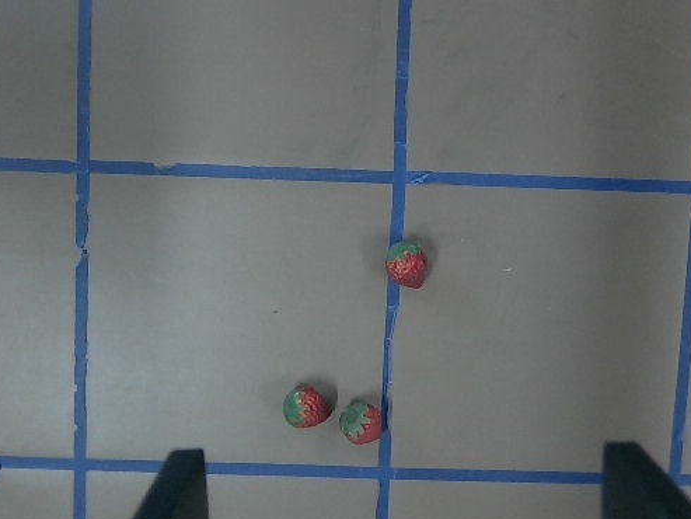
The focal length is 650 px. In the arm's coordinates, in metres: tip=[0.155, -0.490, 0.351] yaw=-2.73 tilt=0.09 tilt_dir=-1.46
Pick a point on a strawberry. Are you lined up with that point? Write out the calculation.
Strawberry: pixel (407, 260)
Where the gripper would land: (360, 293)
Gap right in the image ≈ 0.035 m
Gap up in the image ≈ 0.027 m
Image right, in the arm's axes = (cos(yaw), sin(yaw)) = (cos(-2.73), sin(-2.73)) = (-0.916, -0.400)
Image up, in the arm's axes = (-sin(yaw), cos(yaw)) = (0.400, -0.916)
Move = gap right × image right + gap up × image up = 0.035 × (-0.916, -0.400) + 0.027 × (0.400, -0.916) = (-0.021, -0.039) m
New position = tip + move = (0.155, -0.490) + (-0.021, -0.039) = (0.134, -0.529) m
Length of the move = √((-0.021)² + (-0.039)²) = 0.044 m
Lined up (within 0.02 m)? 0.044 ≥ 0.02, so no
